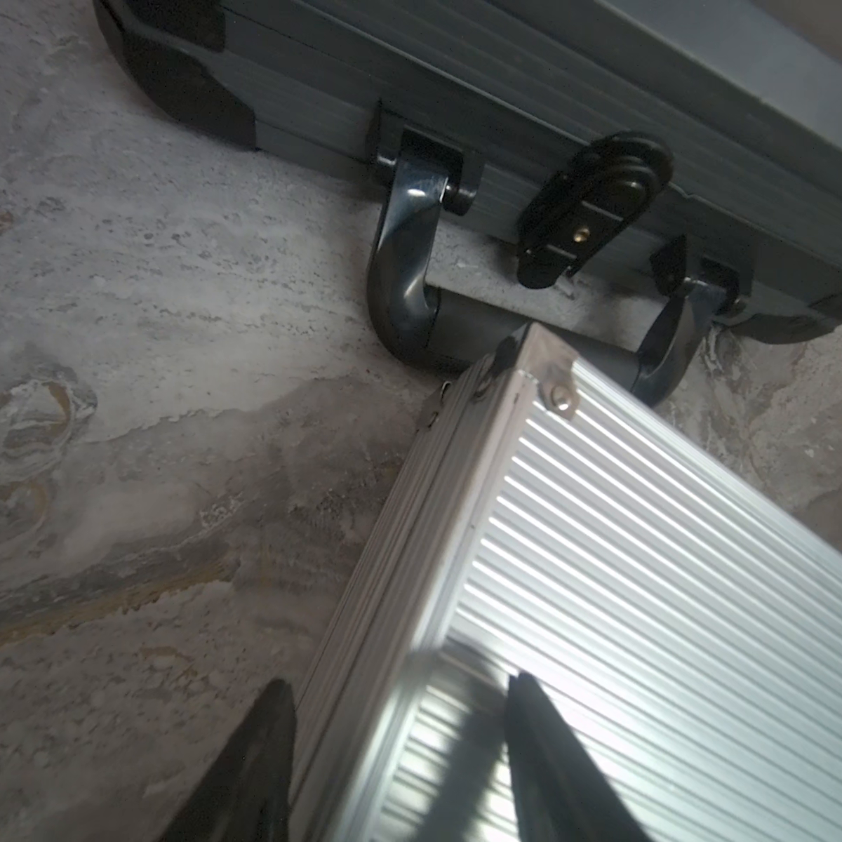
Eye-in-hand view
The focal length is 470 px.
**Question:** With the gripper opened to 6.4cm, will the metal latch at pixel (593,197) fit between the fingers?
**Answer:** yes

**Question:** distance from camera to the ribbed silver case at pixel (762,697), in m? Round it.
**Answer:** 0.12m

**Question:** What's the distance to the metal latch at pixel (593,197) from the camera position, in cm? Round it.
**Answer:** 15cm

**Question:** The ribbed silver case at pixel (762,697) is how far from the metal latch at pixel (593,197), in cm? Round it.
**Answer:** 14cm

